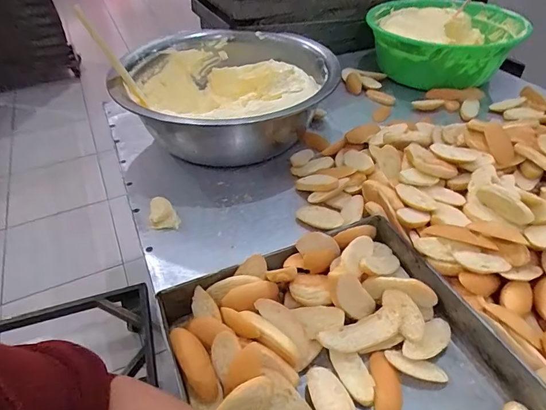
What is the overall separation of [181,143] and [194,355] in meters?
0.45

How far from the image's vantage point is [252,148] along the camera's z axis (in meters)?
0.77

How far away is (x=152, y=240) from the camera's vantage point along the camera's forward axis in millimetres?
662

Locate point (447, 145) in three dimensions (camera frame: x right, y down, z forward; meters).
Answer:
(0.346, -0.118, 0.768)

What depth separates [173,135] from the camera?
0.77 meters

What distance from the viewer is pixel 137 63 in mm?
877

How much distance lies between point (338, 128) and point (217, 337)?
2.202ft

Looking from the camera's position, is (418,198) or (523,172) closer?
(418,198)

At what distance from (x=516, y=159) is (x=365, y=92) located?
1.490 ft

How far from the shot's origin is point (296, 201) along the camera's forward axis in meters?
0.72

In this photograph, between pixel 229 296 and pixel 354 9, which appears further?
pixel 354 9

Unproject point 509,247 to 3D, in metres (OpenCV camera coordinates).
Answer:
(0.336, 0.061, 0.548)

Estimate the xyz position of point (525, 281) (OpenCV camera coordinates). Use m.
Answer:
(0.340, 0.103, 0.521)

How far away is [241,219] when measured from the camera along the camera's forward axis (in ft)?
2.29

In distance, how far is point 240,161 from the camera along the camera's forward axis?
2.583 ft

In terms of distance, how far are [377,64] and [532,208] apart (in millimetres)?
767

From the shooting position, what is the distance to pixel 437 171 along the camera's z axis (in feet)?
2.31

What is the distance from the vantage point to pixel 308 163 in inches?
31.24

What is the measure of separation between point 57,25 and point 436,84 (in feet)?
7.72

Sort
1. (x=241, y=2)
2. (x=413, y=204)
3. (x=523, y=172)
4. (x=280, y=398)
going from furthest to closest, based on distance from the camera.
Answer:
(x=241, y=2)
(x=523, y=172)
(x=413, y=204)
(x=280, y=398)

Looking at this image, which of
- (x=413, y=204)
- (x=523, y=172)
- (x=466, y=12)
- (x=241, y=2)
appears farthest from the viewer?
(x=466, y=12)

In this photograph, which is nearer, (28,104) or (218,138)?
(218,138)

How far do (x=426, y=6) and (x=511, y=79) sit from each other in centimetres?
35.0
